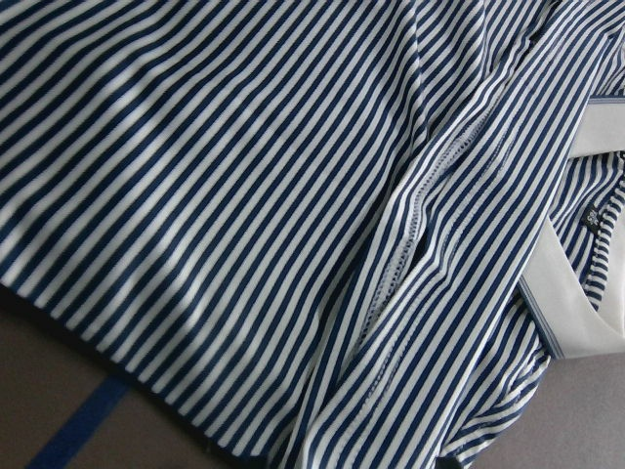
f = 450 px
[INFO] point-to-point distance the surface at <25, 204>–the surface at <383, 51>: 182 mm
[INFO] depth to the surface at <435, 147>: 225 mm
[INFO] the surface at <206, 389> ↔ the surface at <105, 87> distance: 122 mm
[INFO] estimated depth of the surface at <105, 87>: 174 mm
